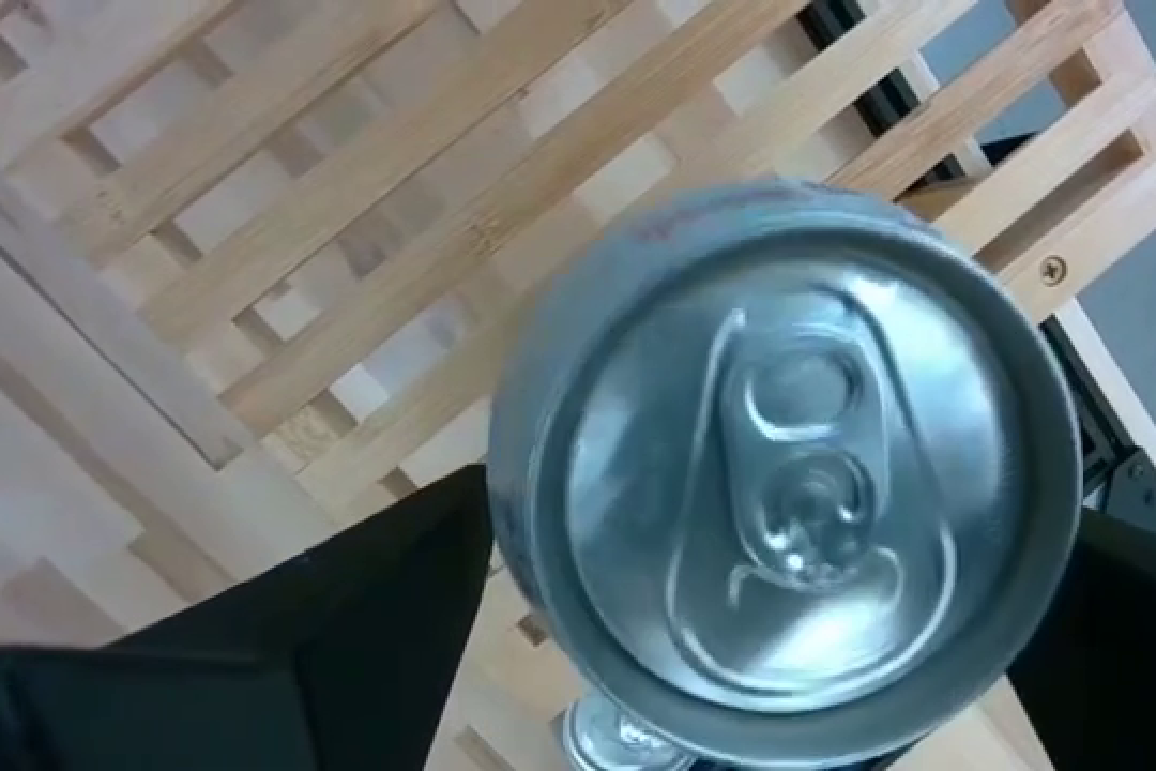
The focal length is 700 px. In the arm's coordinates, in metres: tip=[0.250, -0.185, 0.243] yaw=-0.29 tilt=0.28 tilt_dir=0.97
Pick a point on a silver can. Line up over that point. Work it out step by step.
Silver can: at (784, 459)
Going straight down, the gripper lands at: (736, 500)
Offset right in the image ~ -0.001 m
Offset up in the image ~ 0.013 m
Image right, in the arm's axes = (cos(yaw), sin(yaw)) = (cos(-0.29), sin(-0.29)) = (0.958, -0.286)
Image up, in the arm's axes = (-sin(yaw), cos(yaw)) = (0.286, 0.958)
Move = offset right * image right + offset up * image up = -0.001 * (0.958, -0.286) + 0.013 * (0.286, 0.958) = (0.003, 0.013) m
New position = tip + move = (0.250, -0.185) + (0.003, 0.013) = (0.253, -0.172) m
Distance to move = sqrt(0.003**2 + 0.013**2) = 0.013 m
Lined up before the move (within 0.02 m)? 0.013 < 0.02, so yes
